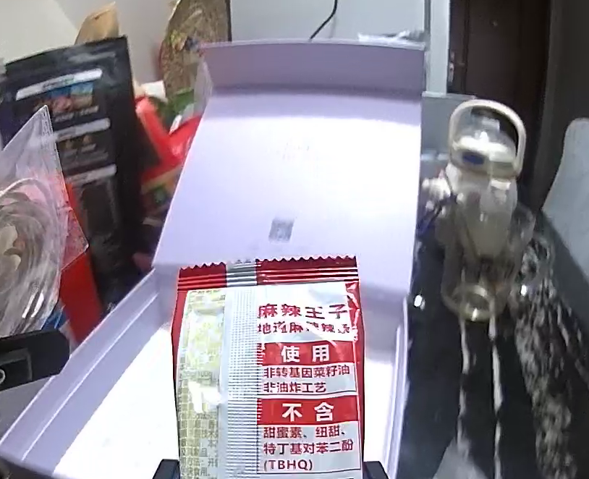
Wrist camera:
How far into the scene is pixel (x=245, y=279), counting from the camera?
Options: 147.4 cm | 14.1 cm | 67.5 cm | 30.9 cm
14.1 cm
Estimate how far from the lens pixel (x=481, y=118) is.
Options: 50.8 cm | 27.5 cm | 14.8 cm | 93.9 cm
50.8 cm
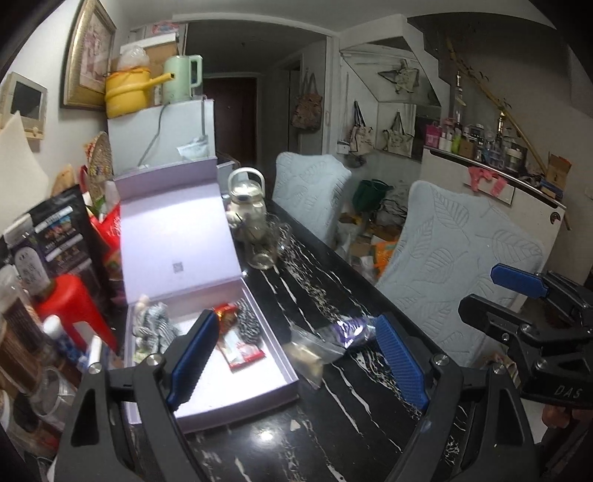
How far into the scene is pixel (x=228, y=123), counting from the camera?
Options: 153.9 cm | 331.4 cm
331.4 cm
Estimate how far from the lens pixel (x=451, y=194) is.
Options: 33.1 cm | 54.0 cm | 20.3 cm
54.0 cm
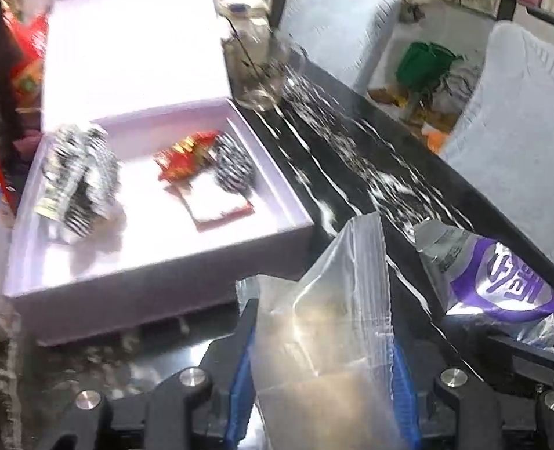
How far into the scene is pixel (x=257, y=194), counting from the camera?
Options: 81.8 cm | 22.5 cm | 53.2 cm | 34.6 cm
34.6 cm
Estimate how far from the lens pixel (x=322, y=449) is.
Options: 5.0 cm | 9.4 cm
9.4 cm
